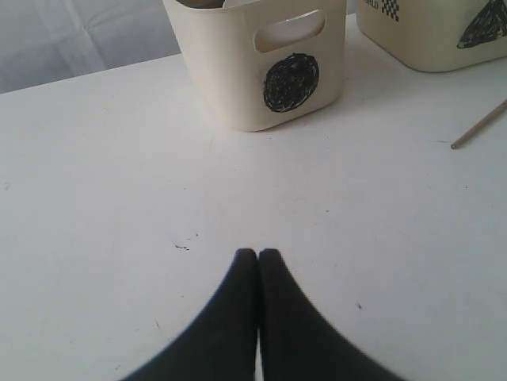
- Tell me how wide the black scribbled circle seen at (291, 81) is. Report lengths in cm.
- The black scribbled circle seen at (291, 81): about 6.9 cm.
